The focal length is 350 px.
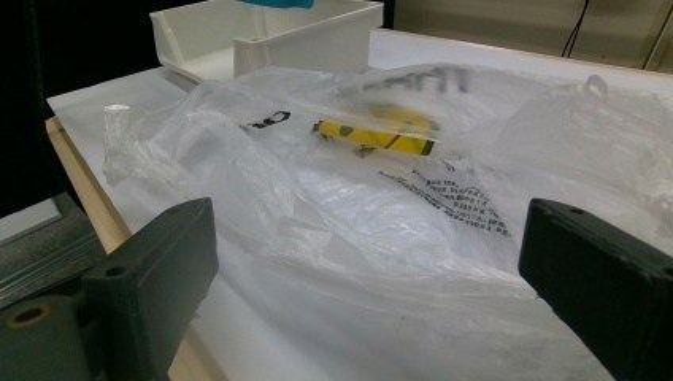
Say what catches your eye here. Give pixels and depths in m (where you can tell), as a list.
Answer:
- bag (381,207): 0.236 m
- white tray (262,37)

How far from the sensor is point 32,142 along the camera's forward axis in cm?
112.2

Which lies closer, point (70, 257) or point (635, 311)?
point (635, 311)

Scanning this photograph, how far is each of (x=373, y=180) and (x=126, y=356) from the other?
20.9cm

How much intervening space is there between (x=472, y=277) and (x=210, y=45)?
1.776 feet

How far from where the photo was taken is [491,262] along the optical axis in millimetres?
197

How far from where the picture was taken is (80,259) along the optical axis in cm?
122.8

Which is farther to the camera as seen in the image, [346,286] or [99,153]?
[99,153]

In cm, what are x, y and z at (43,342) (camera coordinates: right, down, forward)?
(-4.2, 2.2, 4.9)

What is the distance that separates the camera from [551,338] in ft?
0.53

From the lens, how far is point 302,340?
0.17m

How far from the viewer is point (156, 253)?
6.8 centimetres

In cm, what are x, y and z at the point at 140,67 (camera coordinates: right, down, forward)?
(-63.3, -39.7, 111.0)

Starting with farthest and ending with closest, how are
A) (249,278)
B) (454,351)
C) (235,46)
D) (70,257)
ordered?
(70,257) > (235,46) > (249,278) > (454,351)

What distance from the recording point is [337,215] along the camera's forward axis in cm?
23.6

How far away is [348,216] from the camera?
0.769ft

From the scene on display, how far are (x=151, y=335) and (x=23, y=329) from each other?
1.9cm

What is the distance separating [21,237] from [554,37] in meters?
2.21
